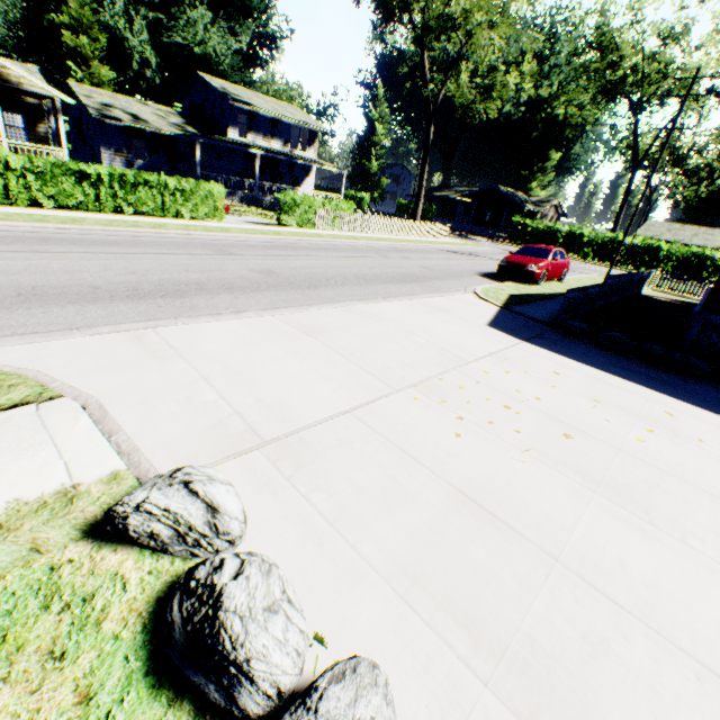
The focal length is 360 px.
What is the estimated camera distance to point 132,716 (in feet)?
5.70

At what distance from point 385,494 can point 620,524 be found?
2282 mm

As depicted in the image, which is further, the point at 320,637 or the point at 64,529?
the point at 64,529

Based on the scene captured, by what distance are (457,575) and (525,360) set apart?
5.41 m

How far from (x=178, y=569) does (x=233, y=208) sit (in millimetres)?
29117

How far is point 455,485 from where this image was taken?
11.7 feet

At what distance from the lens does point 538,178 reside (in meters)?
68.8

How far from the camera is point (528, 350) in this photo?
7766 mm

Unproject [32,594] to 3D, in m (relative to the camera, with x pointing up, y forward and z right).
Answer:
(-1.39, 2.13, -1.94)

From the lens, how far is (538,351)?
781cm

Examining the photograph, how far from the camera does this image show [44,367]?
4.18 metres

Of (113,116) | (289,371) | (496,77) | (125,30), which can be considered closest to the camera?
(289,371)

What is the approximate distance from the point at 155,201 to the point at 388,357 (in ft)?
49.6

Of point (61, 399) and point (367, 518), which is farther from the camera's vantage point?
point (61, 399)

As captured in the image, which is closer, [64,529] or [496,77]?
[64,529]

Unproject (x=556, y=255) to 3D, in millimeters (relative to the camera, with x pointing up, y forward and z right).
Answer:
(4792, 16578, 9040)

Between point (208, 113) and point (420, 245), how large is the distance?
26307mm

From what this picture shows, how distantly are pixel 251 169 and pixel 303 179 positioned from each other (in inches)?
241

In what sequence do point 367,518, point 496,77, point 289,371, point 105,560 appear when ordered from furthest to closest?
point 496,77
point 289,371
point 367,518
point 105,560

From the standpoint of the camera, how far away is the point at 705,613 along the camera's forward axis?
2.72 m

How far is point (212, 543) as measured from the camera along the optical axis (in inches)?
96.3

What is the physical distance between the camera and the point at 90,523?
8.38 feet

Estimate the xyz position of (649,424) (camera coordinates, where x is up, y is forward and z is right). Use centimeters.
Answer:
(-98, 547, 440)
